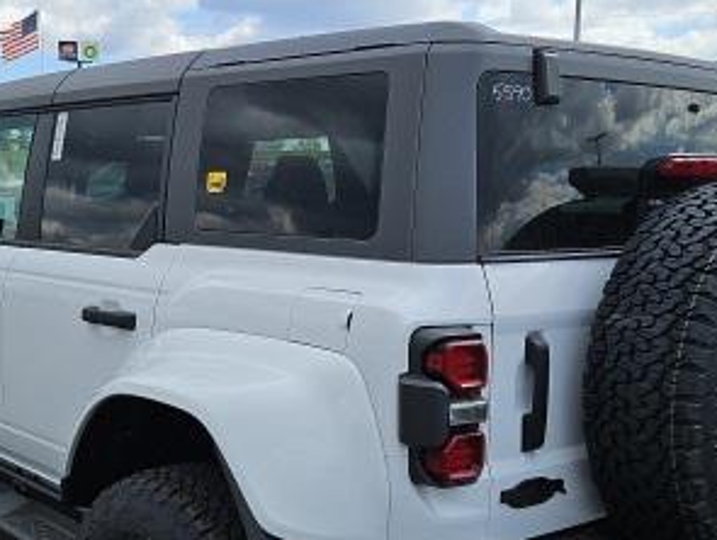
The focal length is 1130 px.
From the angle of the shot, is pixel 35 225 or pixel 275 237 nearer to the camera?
pixel 275 237

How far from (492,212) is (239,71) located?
0.87m

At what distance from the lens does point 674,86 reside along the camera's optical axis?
10.4ft

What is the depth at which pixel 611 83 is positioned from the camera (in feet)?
9.69

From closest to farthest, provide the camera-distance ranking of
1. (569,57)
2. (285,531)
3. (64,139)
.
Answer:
(285,531)
(569,57)
(64,139)

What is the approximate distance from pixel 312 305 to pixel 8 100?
199 centimetres

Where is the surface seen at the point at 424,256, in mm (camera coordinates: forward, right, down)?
(2442, 139, -27)

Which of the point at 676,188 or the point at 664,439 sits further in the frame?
the point at 676,188

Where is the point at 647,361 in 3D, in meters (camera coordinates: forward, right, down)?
(2.41, 0.61, 0.19)

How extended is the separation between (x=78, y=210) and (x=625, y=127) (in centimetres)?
165

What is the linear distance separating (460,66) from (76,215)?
1481 millimetres

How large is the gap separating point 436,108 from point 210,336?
0.77 m

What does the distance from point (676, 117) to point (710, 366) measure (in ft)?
3.34

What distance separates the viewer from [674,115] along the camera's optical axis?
3.16m

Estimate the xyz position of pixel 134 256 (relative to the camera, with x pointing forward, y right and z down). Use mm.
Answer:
(3156, -628, -37)

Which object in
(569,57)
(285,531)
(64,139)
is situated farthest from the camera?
(64,139)

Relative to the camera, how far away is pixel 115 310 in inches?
122

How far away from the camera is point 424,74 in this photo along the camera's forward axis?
8.35ft

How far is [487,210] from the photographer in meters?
2.54

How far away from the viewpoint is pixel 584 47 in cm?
293

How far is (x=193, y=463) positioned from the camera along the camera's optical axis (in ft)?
9.23

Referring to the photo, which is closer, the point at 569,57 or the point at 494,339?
the point at 494,339

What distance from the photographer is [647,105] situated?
3.06 meters
